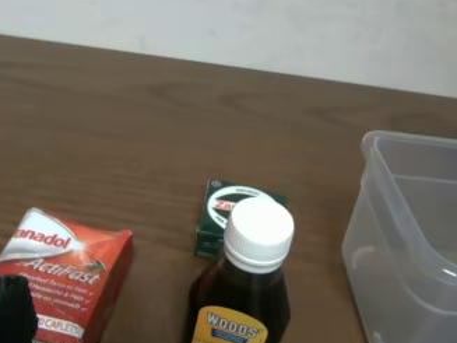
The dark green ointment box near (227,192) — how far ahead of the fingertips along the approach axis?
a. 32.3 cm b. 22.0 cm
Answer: b. 22.0 cm
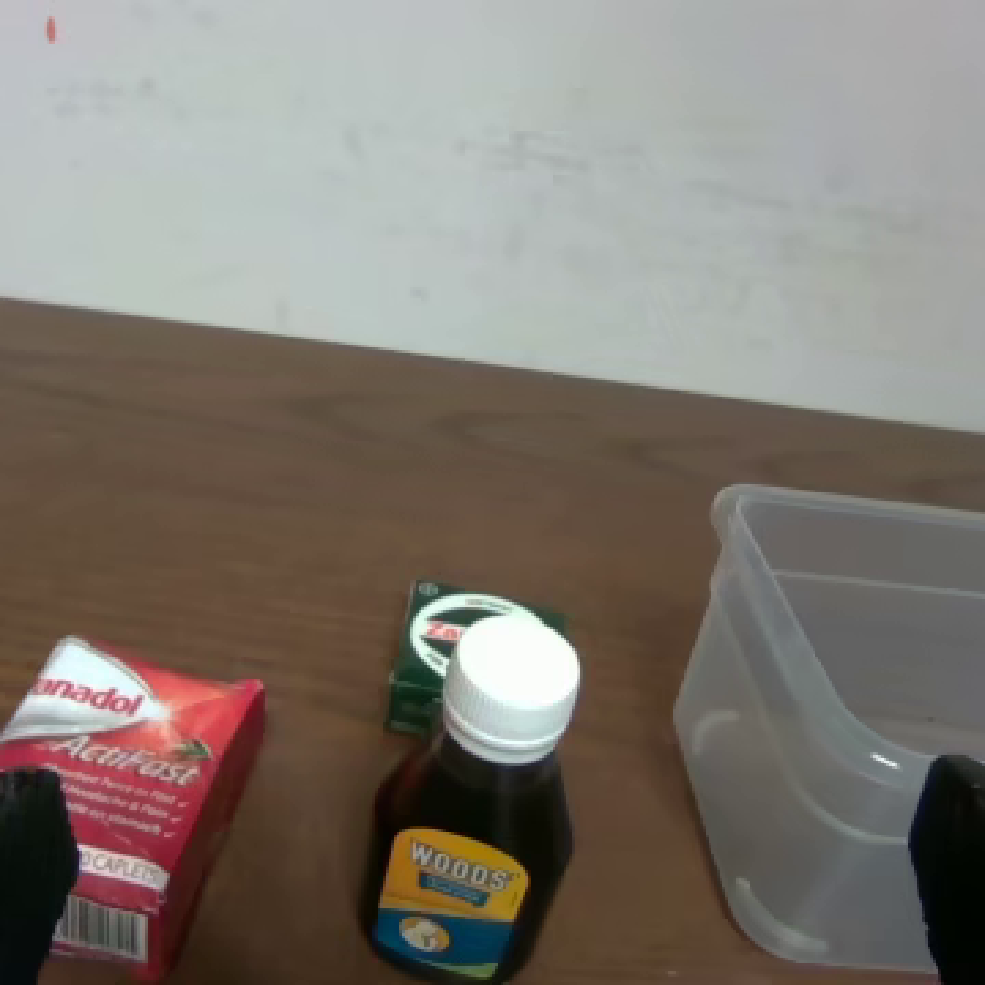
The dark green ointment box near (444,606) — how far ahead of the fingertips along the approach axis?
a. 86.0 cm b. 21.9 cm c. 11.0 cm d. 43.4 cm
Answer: b. 21.9 cm
